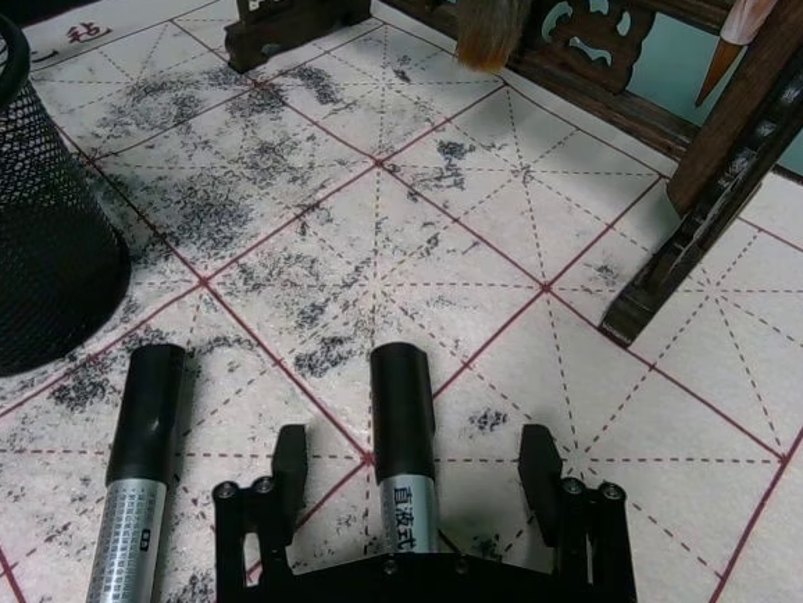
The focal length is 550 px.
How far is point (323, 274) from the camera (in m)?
0.227
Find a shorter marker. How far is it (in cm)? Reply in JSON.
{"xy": [404, 452], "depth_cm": 16.7}
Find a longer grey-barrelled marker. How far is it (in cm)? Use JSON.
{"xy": [143, 464], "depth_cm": 16.3}
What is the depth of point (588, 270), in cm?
23.0
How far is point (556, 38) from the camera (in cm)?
21.1
